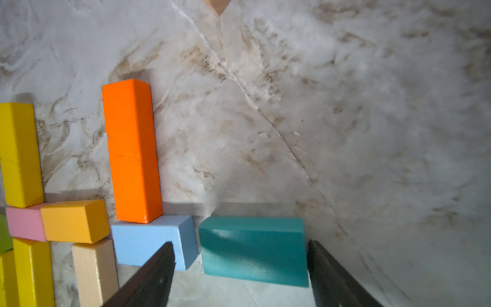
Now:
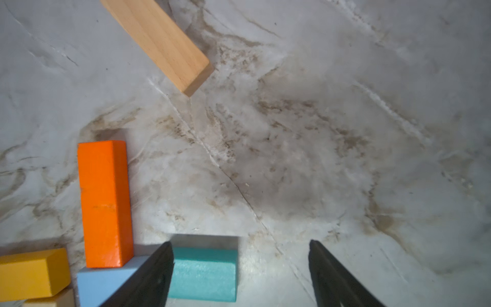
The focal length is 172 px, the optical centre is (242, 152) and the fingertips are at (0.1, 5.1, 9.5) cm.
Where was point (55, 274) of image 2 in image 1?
[94, 223]
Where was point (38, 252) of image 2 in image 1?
[82, 201]
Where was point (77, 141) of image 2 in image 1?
[103, 84]
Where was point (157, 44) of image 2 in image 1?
out of view
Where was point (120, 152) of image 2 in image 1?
[141, 92]
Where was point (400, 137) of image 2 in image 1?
out of view
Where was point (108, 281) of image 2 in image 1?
[138, 236]
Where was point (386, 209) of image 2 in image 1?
out of view
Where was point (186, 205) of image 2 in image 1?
[216, 160]
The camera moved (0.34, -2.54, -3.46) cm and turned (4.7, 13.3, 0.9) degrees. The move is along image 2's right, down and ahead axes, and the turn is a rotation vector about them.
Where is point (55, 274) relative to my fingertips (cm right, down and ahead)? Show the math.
In image 1: (94, 223)
Lens distortion: small
With the camera's turn undone = (94, 223) rotated by (-4.7, -13.3, -0.9) degrees = (-4, 268)
Shift in x = -4 − 55 = -59 px
Pixels from centre = -4 − 242 = -246 px
Depth = (focal length × move right − pixels from centre × move ahead) ÷ shift = (172 × 0.34 − (-246) × (-3.46)) ÷ (-59) = (58.48 − 851.16) ÷ (-59) = -792.68 ÷ (-59) = 13.4 cm
Right of the camera ≈ -14.5 cm
Down from the camera ≈ 8.9 cm
Offset = (right, down, depth) − fingertips = (-14.5, 8.9, 13.4) − (0.1, 5.1, 9.5) = (-14.6, 3.8, 3.9) cm
Would the fingertips close on that exact spot? no
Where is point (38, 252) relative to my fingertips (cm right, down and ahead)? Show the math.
In image 1: (82, 201)
Lens distortion: small
With the camera's turn undone = (82, 201) rotated by (-4.7, -13.3, -0.9) degrees = (-23, 239)
Shift in x = -23 − 38 = -61 px
Pixels from centre = -23 − 242 = -265 px
Depth = (focal length × move right − pixels from centre × move ahead) ÷ shift = (172 × 0.34 − (-265) × (-3.46)) ÷ (-61) = (58.48 − 916.9) ÷ (-61) = -858.42 ÷ (-61) = 14.1 cm
Right of the camera ≈ -16.7 cm
Down from the camera ≈ 7.7 cm
Offset = (right, down, depth) − fingertips = (-16.7, 7.7, 14.1) − (0.1, 5.1, 9.5) = (-16.8, 2.6, 4.6) cm
Would the fingertips close on that exact spot? no
